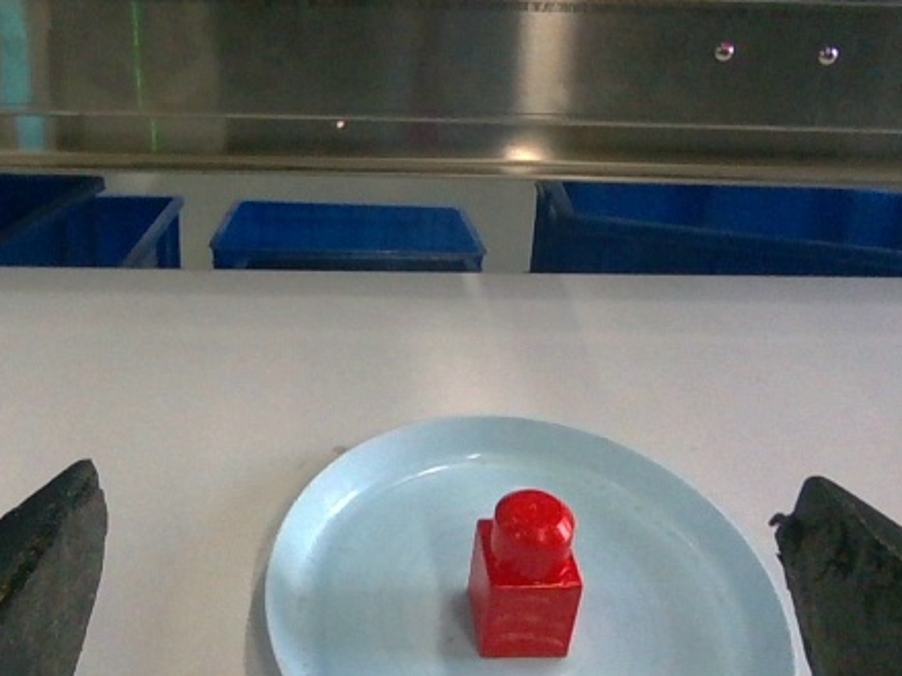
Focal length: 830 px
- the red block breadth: 37 mm
